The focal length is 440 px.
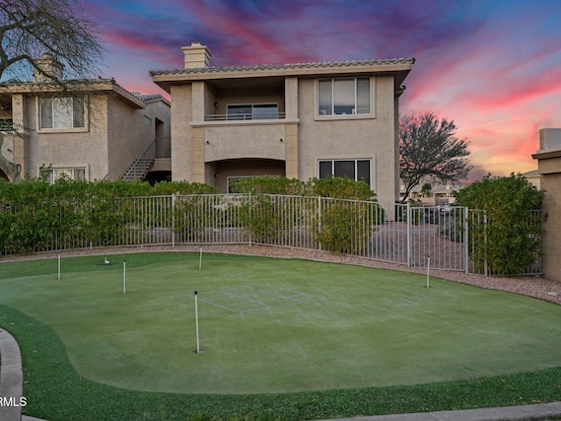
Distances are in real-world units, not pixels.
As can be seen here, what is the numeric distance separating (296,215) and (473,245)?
6.07 m

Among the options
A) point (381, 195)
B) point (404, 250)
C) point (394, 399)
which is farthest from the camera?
point (381, 195)

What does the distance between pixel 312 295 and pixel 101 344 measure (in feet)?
14.2

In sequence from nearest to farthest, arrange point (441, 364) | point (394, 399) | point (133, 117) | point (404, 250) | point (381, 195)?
point (394, 399) → point (441, 364) → point (404, 250) → point (381, 195) → point (133, 117)

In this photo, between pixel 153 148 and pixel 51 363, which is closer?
pixel 51 363

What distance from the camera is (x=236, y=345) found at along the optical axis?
568 cm

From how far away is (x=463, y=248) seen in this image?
12.2 meters

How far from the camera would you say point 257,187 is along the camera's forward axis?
16.6 meters

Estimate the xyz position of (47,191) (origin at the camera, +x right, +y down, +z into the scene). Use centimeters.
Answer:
(-845, -68, 1581)

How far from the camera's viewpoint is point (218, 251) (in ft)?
52.2

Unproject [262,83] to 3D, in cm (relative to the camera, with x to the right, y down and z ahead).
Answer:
(-98, -695, 2406)

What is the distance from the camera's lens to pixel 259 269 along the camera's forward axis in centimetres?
1205

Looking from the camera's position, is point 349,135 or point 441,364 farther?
point 349,135

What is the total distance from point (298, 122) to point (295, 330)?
17351 mm

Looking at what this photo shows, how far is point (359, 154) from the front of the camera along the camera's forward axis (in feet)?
74.1

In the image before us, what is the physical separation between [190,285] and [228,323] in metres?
3.44

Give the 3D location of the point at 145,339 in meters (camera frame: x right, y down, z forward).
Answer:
(-1.84, 1.76, 5.97)

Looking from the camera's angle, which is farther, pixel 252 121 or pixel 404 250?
pixel 252 121

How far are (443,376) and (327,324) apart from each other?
219 cm

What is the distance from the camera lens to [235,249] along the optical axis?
1614 centimetres

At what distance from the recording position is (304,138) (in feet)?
75.1

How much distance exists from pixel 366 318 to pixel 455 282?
4.58 metres

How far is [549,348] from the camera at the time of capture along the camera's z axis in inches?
226
